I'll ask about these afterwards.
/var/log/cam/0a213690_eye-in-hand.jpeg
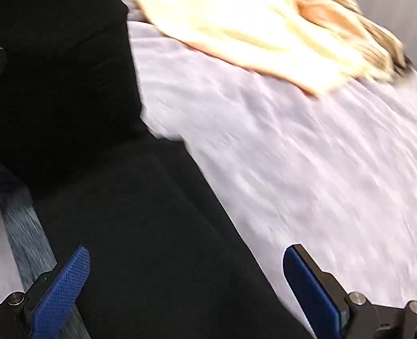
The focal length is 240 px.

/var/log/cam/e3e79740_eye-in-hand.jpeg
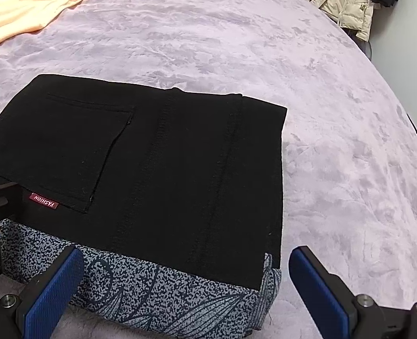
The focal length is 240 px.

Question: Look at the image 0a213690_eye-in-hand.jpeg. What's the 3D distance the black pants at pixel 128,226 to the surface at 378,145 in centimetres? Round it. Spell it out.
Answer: Forty-three centimetres

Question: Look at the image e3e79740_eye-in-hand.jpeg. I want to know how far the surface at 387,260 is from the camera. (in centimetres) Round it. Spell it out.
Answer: Twenty centimetres

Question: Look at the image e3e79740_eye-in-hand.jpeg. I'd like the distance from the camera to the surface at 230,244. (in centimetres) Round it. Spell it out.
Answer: Fourteen centimetres

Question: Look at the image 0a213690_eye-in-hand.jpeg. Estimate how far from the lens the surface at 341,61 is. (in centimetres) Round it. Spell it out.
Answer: Fifty-three centimetres

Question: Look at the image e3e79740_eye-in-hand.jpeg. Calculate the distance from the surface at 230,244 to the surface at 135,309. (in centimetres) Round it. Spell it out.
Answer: Seven centimetres

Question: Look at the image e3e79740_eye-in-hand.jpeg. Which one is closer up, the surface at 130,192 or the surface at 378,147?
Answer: The surface at 130,192

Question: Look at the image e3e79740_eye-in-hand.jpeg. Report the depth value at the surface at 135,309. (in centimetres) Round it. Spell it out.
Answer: Eleven centimetres

